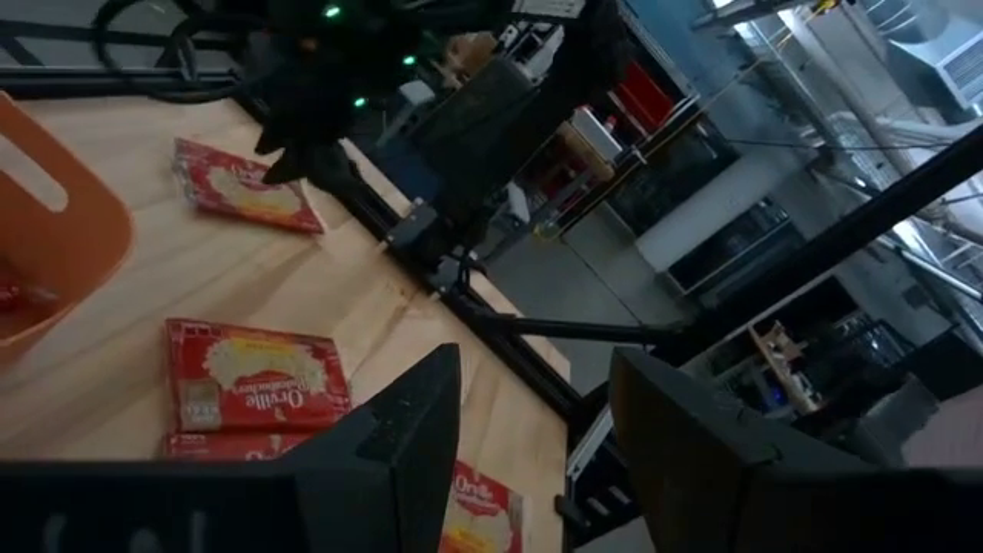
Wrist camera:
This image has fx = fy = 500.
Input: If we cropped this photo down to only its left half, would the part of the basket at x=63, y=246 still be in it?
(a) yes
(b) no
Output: a
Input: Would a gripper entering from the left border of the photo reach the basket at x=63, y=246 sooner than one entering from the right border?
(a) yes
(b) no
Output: a
